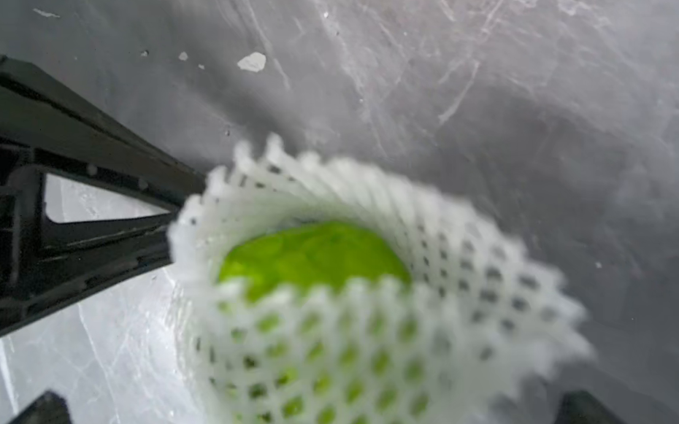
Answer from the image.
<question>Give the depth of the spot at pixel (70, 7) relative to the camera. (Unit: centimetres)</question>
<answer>It's about 23.5 cm away.</answer>
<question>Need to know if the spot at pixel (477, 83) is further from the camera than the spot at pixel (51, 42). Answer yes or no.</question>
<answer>no</answer>
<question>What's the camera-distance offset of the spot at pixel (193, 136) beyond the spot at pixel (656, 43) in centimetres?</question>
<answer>About 3.6 cm further away.</answer>
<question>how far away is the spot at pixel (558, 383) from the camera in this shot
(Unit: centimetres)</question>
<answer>Roughly 18.2 cm.</answer>
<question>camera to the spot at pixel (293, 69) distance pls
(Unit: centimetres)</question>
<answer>I'd say 20.7 cm.</answer>
